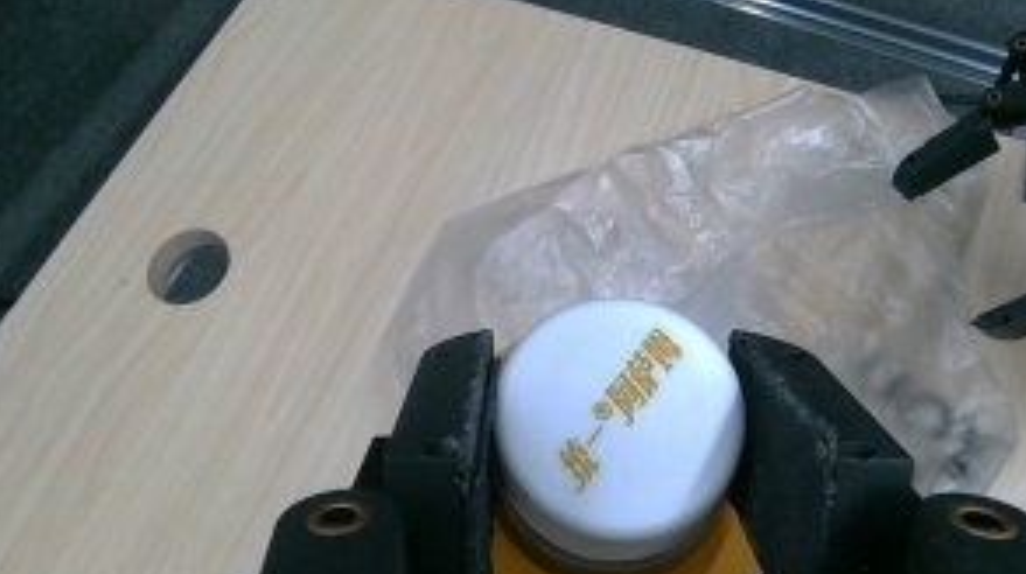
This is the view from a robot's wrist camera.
- If the plastic bag at x=744, y=222 slid sideways at a constant speed, which way, left or right, would get it out of the photo later?
= left
- In a 1x2 grid whose cells are indexed by increasing x, which cell contains the plastic bag at x=744, y=222, column 0 or column 1?
= column 1
